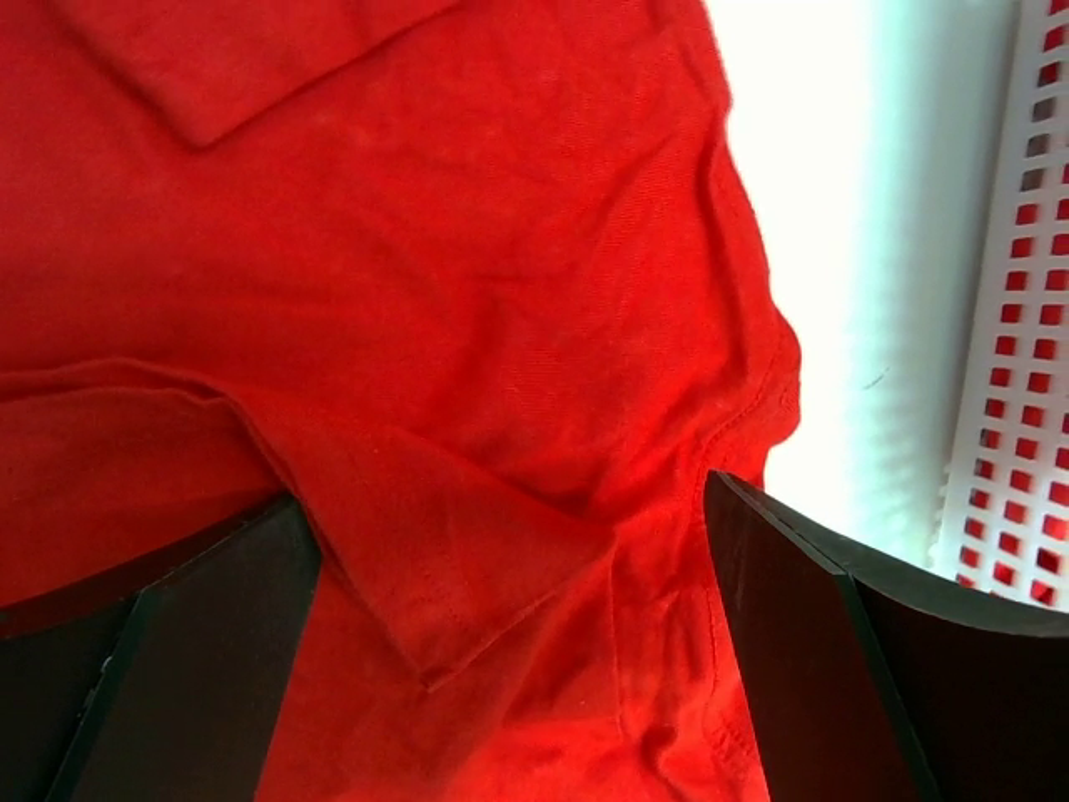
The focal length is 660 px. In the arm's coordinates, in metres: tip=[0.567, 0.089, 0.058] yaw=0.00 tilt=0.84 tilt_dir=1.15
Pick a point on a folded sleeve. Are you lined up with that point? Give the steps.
Folded sleeve: pixel (451, 568)
Where the gripper would land if lowered straight down: (491, 477)
Error right in the picture ≈ -0.012 m
Error up in the picture ≈ -0.020 m
Picture right, in the arm's axes = (cos(yaw), sin(yaw)) = (cos(0.00), sin(0.00)) = (1.000, 0.000)
Picture up, in the arm's axes = (-sin(yaw), cos(yaw)) = (0.000, 1.000)
Move = error right · picture right + error up · picture up = -0.012 · (1.000, 0.000) + (-0.020) · (0.000, 1.000) = (-0.012, -0.020) m
Target = tip + move = (0.567, 0.089) + (-0.012, -0.020) = (0.555, 0.069) m
Distance to move = √((-0.012)² + (-0.020)²) = 0.023 m
Lined up (within 0.02 m)? 0.023 ≥ 0.02, so no
